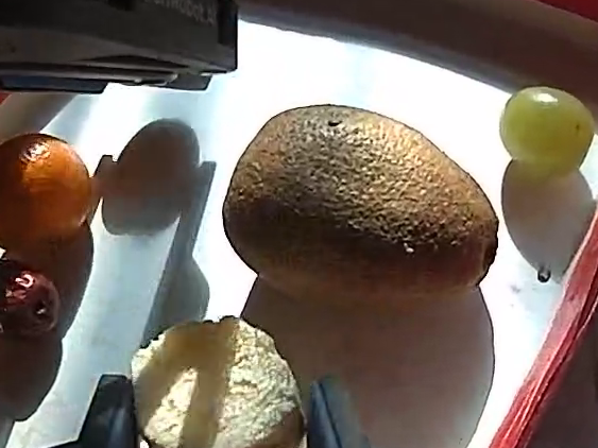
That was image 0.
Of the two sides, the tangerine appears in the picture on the left.
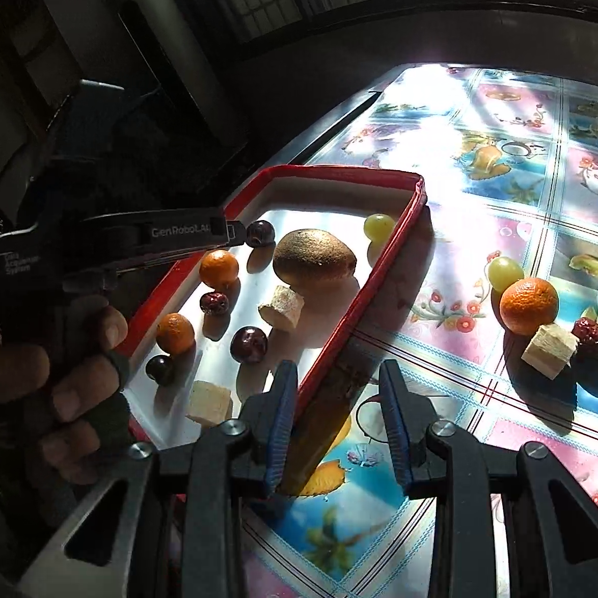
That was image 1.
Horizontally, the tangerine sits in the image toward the right.
